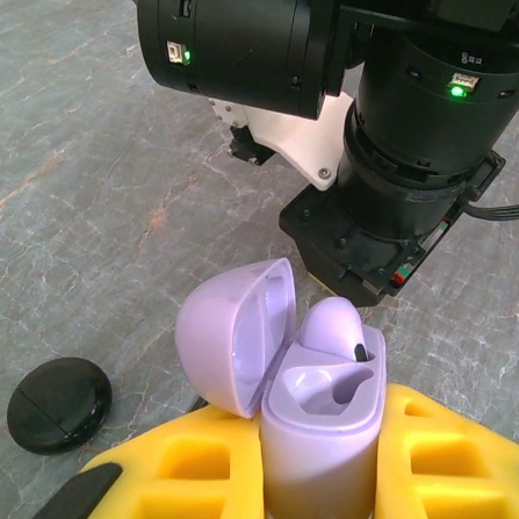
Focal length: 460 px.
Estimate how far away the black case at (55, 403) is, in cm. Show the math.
Real size ~ 4.7 cm
Opposite edges: (27, 375), (90, 437)
Size in pixels = sqrt((90 - 27)**2 + (437 - 375)**2) = 88 px
Depth = focal length * real size / size in pixels = 460 * 4.7 / 88 = 24.6 cm
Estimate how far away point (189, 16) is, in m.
0.135
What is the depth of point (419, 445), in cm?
6.8
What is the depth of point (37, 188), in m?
0.331
